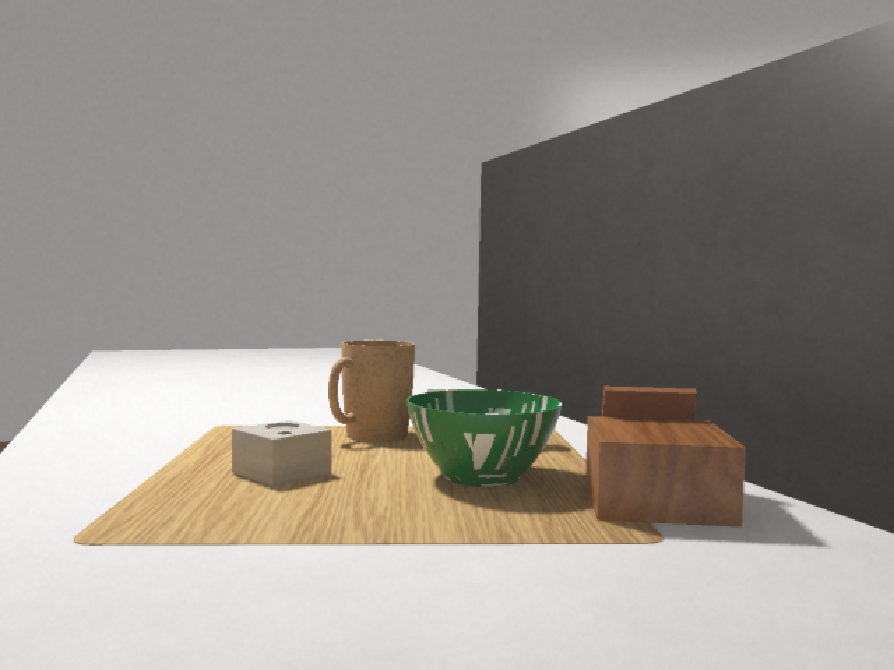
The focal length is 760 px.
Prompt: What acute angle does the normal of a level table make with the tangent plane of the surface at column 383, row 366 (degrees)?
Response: approximately 1°

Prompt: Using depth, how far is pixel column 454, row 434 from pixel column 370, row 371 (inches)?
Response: approximately 7.8 inches

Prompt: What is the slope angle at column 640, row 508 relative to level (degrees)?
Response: approximately 90°

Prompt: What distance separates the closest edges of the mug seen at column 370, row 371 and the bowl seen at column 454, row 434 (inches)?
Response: approximately 3.5 inches

